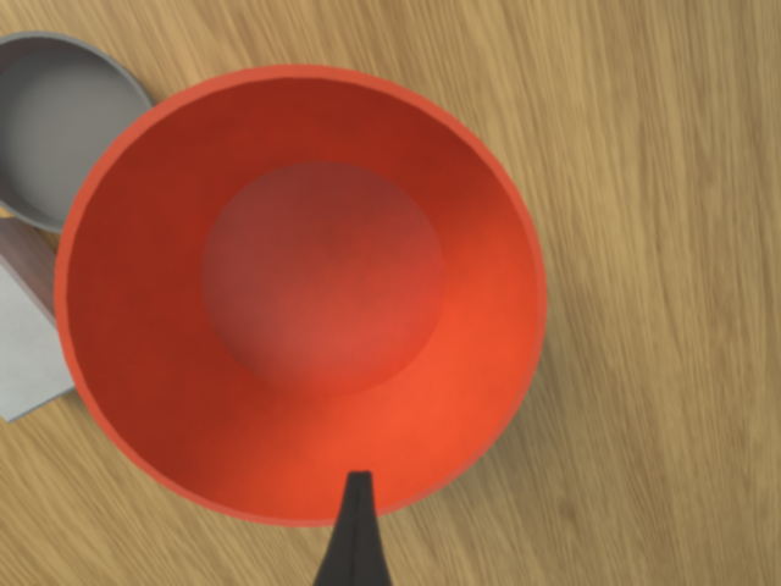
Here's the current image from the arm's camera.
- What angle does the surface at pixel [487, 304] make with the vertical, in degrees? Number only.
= 18
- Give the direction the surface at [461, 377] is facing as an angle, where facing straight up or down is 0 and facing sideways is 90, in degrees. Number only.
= 73
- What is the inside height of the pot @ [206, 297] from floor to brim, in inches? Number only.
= 2.4
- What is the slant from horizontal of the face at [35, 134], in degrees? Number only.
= 0
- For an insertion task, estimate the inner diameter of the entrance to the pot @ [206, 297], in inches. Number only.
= 6.0
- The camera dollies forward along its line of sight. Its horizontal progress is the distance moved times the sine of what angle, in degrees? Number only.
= 16
